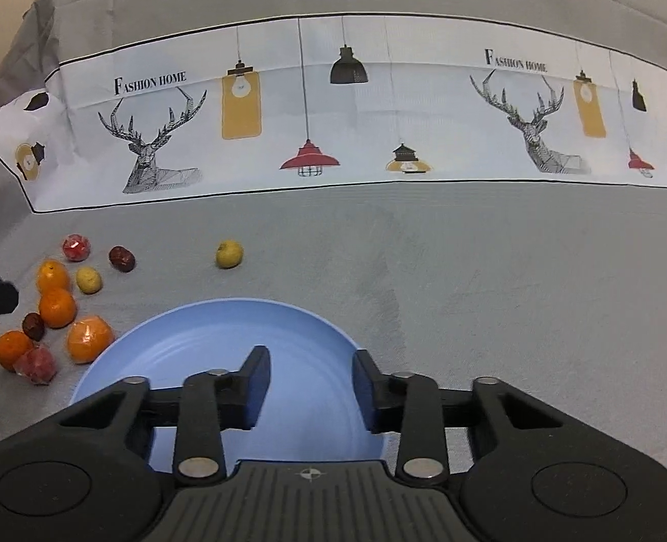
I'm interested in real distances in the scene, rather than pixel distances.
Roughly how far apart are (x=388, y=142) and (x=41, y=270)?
476 mm

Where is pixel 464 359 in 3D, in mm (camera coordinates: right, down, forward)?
(94, 62, 256)

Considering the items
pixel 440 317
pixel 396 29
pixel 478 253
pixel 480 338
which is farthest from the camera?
pixel 396 29

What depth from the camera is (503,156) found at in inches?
20.68

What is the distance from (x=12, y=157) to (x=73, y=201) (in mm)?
125

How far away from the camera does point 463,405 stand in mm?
90

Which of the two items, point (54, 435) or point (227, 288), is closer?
point (54, 435)

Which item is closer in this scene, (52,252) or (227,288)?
(227,288)

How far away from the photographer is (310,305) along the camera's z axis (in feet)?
1.01

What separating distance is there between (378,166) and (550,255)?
26.0 cm

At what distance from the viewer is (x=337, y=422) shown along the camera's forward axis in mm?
215

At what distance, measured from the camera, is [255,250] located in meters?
0.37

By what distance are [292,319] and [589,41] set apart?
0.75 metres

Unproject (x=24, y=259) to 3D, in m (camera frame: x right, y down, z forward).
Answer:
(-0.381, -0.013, 0.359)

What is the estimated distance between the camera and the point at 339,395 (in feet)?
0.75

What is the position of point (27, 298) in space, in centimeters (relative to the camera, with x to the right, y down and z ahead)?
(-31.9, 2.9, 30.5)

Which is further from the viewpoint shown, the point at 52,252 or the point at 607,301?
the point at 52,252

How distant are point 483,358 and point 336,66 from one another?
1.539 ft

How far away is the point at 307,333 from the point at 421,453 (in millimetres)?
199

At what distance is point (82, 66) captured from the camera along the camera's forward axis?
0.47 meters

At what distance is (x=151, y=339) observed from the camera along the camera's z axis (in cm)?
25.0

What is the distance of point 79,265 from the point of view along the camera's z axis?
35.4 centimetres

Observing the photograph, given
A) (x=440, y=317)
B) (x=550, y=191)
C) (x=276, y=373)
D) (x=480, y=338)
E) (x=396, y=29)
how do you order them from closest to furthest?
(x=276, y=373) < (x=480, y=338) < (x=440, y=317) < (x=550, y=191) < (x=396, y=29)
